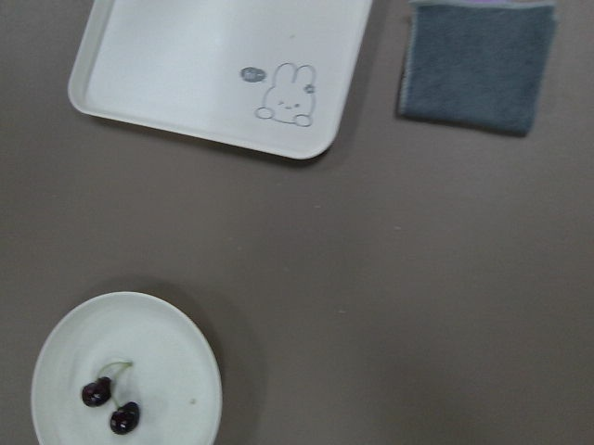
Query: Give me the direct distance from the spot at pixel (x=527, y=31) to the spot at pixel (x=370, y=391). I need it in centimeters. Roughly is fine. Format: JSON
Result: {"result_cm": 36}
Query: For the log: distance between the spot at pixel (x=368, y=197) and the spot at pixel (x=343, y=382)? I need it in centimeters. Roughly is fine. Format: JSON
Result: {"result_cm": 18}
Query: If I'm looking through this camera, how far away is the spot at pixel (x=527, y=31)? I need it in centimeters. Roughly is fine. Format: JSON
Result: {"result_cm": 39}
Query: Please verify whether the lens is less than 19 centimeters from the spot at pixel (x=501, y=51). Format: JSON
Result: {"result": false}
Query: is the spot at pixel (x=343, y=382) further away than 70 centimeters from cam
Format: JSON
Result: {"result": false}
Query: does the spot at pixel (x=370, y=391) exceed 71 centimeters in distance from the camera
Format: JSON
Result: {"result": false}
